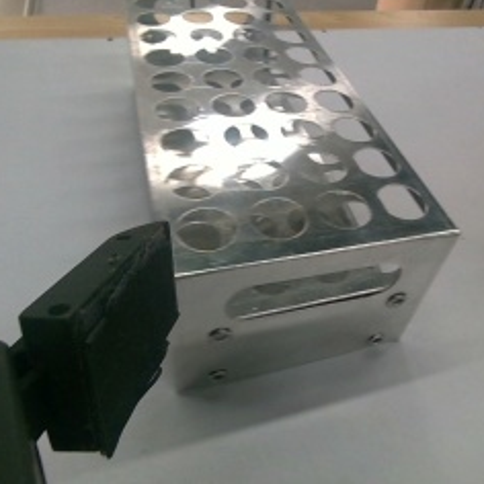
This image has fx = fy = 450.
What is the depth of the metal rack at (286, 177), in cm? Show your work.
Actual size ~ 9.8 cm
Opposite edges: (151, 192), (405, 159)
Apparent size = sqrt((405 - 151)**2 + (192 - 159)**2) = 256 px
Depth = focal length * actual size / apparent size = 450 * 9.8 / 256 = 17.2 cm
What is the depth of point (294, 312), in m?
0.161
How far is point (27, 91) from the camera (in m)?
0.307
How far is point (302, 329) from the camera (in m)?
0.171
